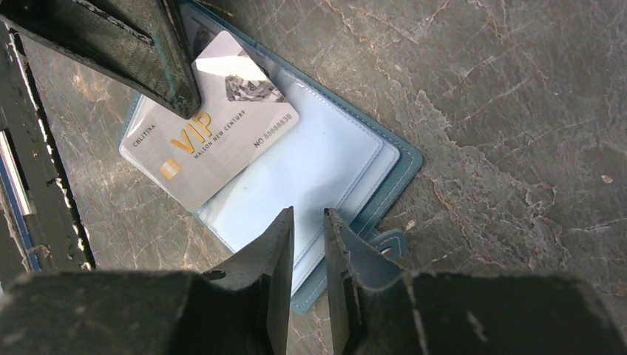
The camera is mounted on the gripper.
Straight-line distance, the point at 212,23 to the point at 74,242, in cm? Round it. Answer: 19 cm
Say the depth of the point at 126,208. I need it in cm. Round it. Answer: 21 cm
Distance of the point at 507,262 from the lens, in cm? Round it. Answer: 14 cm
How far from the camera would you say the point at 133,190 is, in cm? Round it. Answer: 21 cm
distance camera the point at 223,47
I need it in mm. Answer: 150 mm
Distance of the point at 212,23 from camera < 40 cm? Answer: Yes
